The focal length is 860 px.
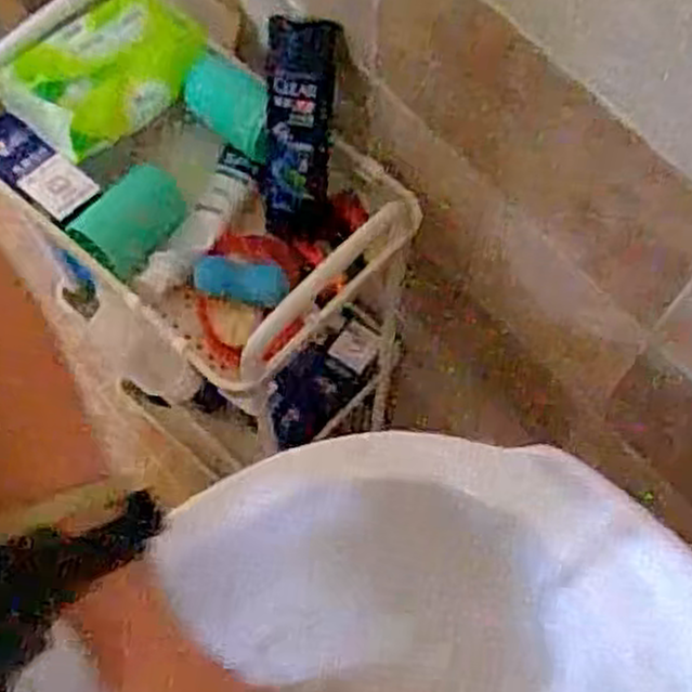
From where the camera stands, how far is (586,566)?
1.743 ft

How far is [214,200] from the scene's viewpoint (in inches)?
31.90

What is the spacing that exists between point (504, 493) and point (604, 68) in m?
0.27

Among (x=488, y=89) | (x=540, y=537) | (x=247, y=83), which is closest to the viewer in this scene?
(x=540, y=537)

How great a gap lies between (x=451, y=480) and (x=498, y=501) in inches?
1.36

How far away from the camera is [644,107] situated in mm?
517

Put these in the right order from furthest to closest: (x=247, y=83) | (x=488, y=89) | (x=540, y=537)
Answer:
(x=247, y=83) > (x=488, y=89) > (x=540, y=537)

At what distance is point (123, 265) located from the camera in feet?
2.51

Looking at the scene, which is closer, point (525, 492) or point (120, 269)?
point (525, 492)

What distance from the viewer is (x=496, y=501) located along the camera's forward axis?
1.826 feet

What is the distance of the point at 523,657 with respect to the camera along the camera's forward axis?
0.53 meters

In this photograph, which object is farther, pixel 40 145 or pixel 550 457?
pixel 40 145

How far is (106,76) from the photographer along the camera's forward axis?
2.526 ft

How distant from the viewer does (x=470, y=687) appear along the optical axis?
1.757 ft

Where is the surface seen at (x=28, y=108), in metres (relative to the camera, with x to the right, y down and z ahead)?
(-0.269, -0.199, 0.770)

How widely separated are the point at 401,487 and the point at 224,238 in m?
0.32

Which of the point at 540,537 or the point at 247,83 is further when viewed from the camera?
the point at 247,83

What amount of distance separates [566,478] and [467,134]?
0.32 metres

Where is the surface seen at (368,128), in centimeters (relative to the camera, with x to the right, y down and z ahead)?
(2.1, -18.6, 77.3)

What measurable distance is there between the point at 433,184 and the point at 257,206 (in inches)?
6.79

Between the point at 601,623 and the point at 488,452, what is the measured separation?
129 mm

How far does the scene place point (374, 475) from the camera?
0.58m

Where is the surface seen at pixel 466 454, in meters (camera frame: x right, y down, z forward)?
(0.080, 0.072, 0.564)
